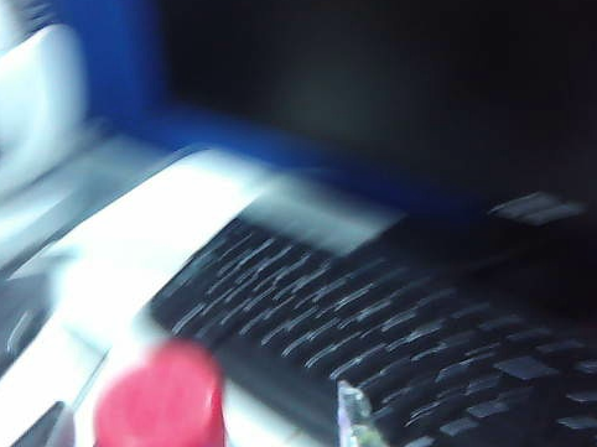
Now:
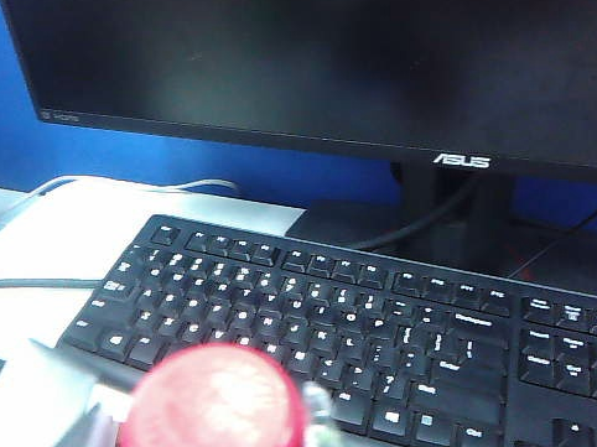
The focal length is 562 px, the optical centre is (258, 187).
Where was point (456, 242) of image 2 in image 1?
[513, 291]
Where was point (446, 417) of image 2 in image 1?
out of view
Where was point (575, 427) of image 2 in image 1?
out of view
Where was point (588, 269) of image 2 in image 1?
out of view
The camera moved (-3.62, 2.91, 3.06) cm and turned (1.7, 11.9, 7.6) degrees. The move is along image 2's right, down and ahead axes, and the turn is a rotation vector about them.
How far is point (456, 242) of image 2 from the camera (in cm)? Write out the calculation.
Same point in image 1: (513, 291)
Lens distortion: small
Without the rotation = (513, 291) rotated by (-1.7, -11.9, -7.6) degrees = (395, 275)
Shift in x = 395 - 456 = -61 px
Pixels from centre = 395 - 258 = 137 px
Depth = (focal length * move right - pixels from centre * move ahead) / shift = (562 * (-3.62) - 137 * 3.06) / (-61) = (-2034.44 - 419.22) / (-61) = -2453.66 / (-61) = 40.2 cm
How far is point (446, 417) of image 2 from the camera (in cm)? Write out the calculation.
Same point in image 1: out of view, so can't triangulate
Estimated depth: about 31.4 cm
